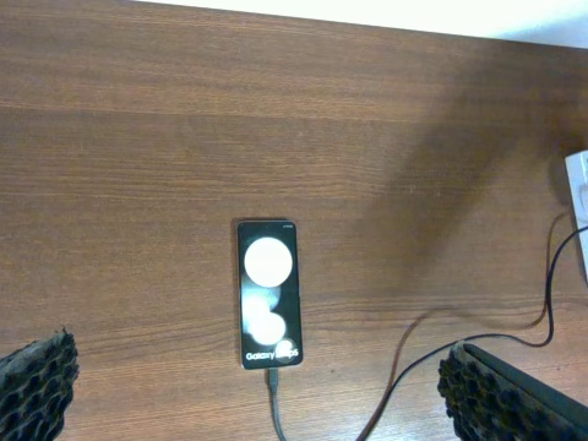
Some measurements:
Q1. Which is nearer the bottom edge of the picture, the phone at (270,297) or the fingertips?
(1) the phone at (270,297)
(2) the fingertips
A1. (2)

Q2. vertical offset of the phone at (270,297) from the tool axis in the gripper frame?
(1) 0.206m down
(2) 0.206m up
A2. (1)

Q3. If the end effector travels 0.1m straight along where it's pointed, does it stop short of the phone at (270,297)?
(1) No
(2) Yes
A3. (2)

